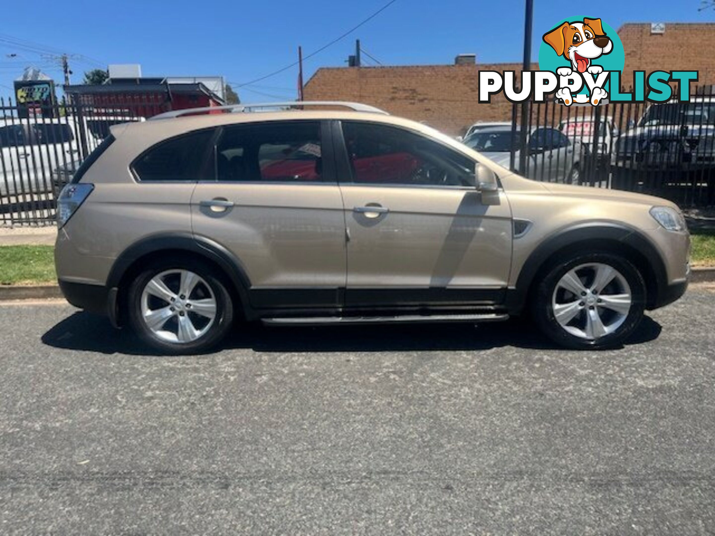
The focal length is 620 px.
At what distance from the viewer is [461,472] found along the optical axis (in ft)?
10.1

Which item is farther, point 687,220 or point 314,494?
point 687,220

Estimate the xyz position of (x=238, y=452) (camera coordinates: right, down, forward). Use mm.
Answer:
(-632, 977, 3299)

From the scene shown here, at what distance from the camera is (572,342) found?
4.59 meters

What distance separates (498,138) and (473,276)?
8443 mm

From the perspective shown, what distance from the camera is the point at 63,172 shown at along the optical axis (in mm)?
11078

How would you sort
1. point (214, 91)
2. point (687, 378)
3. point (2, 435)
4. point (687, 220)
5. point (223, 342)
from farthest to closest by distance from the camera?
point (214, 91) > point (687, 220) > point (223, 342) > point (687, 378) > point (2, 435)

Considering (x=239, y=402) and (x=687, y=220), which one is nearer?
(x=239, y=402)

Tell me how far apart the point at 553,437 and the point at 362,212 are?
6.36ft

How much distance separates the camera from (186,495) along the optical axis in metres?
2.93

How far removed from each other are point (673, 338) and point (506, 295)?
4.94ft

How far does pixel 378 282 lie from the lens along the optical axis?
14.7 ft

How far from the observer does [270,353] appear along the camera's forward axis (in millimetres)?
4688

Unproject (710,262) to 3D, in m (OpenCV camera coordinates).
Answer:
(3.90, -0.06, 6.88)

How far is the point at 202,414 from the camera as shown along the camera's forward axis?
373 cm

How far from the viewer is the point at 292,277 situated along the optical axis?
447 centimetres

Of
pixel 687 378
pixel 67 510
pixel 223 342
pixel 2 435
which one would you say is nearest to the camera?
pixel 67 510

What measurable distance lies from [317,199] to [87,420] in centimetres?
204

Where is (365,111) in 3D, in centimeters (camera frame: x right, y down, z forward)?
(6, -120, 478)

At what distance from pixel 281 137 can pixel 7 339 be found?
286 centimetres

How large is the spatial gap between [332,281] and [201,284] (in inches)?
38.0

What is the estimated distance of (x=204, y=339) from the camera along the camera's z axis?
458 centimetres

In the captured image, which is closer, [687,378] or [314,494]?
[314,494]
